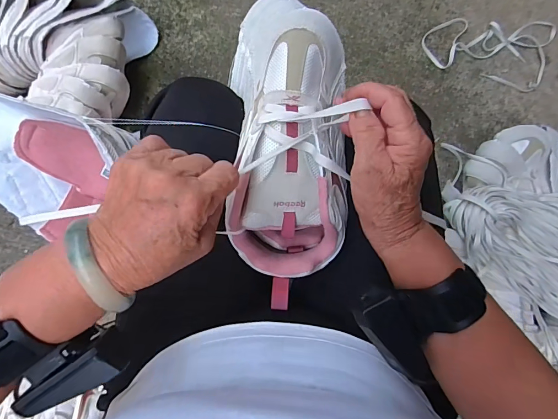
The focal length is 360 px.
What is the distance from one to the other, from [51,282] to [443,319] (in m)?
0.257

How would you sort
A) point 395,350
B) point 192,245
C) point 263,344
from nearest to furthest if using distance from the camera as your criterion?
1. point 192,245
2. point 395,350
3. point 263,344

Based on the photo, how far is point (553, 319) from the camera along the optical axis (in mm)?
674

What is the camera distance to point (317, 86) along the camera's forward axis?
0.318 m

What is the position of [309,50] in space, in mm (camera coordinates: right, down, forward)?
(26, -138, 300)

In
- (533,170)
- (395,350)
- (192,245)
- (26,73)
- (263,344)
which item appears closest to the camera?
(192,245)

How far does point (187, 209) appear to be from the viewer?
218mm

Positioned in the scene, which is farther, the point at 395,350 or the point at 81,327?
the point at 395,350

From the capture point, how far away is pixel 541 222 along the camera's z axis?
1.968 ft

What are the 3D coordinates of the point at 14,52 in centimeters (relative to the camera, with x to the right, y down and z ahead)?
(-51.8, -30.9, 69.9)

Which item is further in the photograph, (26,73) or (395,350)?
(26,73)

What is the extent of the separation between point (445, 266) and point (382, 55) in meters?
0.659

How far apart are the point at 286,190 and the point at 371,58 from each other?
0.599 metres

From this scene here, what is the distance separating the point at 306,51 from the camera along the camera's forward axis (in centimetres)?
30.0

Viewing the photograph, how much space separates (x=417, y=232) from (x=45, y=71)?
78.1 cm

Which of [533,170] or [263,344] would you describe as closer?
[263,344]

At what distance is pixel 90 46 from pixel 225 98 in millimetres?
448

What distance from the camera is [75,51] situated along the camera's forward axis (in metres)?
0.678

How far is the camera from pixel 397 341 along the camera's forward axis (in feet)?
0.878

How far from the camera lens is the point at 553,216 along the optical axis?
1.978 feet

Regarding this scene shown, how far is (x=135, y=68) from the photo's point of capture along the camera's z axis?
82.8 centimetres

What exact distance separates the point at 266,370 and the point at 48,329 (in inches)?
6.18

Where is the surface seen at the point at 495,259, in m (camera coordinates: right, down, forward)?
(0.371, 0.083, 0.608)
